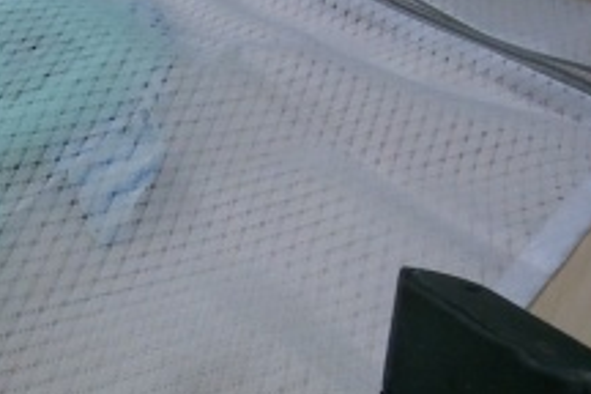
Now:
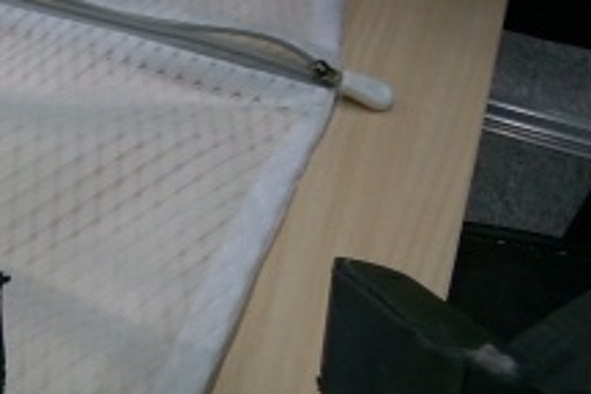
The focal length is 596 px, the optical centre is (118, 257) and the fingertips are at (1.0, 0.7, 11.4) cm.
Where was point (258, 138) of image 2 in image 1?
out of view
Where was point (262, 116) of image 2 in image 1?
out of view
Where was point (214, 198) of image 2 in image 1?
[552, 181]
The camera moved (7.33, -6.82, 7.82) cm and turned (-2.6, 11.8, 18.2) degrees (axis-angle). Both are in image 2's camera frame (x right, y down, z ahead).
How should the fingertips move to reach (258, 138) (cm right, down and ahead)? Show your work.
Same point in image 1: out of view, so can't triangulate
Depth by eye ≈ 19.7 cm
Right of the camera = (x - centre x) * depth / focal length = (258 - 118) * 19.7 / 596 = 4.6 cm
Down from the camera = (y - centre y) * depth / focal length = (138 - 257) * 19.7 / 596 = -3.9 cm
Offset = (right, down, depth) - fingertips = (4.6, -3.9, 19.7) - (1.0, 0.7, 11.4) = (3.6, -4.6, 8.3) cm
Is that point where the fingertips would close? no
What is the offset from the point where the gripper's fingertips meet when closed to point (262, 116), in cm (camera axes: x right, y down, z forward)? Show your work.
Same point in image 1: out of view, so can't triangulate
Depth by eye ≈ 20.2 cm
Right of the camera = (x - centre x) * depth / focal length = (262 - 118) * 20.2 / 596 = 4.9 cm
Down from the camera = (y - centre y) * depth / focal length = (116 - 257) * 20.2 / 596 = -4.8 cm
Offset = (right, down, depth) - fingertips = (4.9, -4.8, 20.2) - (1.0, 0.7, 11.4) = (3.9, -5.5, 8.8) cm
Is that point where the fingertips would close? no
